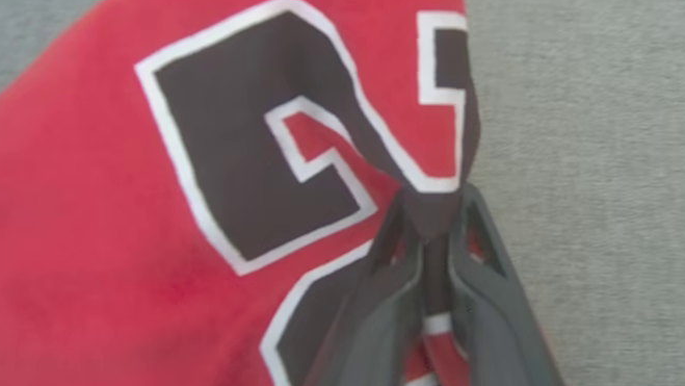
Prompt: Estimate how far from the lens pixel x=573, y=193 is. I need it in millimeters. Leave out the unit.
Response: 160

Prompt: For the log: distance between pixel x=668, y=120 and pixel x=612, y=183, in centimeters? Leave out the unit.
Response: 3.4

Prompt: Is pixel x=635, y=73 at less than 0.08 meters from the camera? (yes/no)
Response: No

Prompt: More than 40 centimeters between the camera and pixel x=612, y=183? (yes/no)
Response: No

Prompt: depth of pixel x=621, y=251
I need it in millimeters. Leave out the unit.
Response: 153

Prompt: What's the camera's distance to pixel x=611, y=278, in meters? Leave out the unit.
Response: 0.151

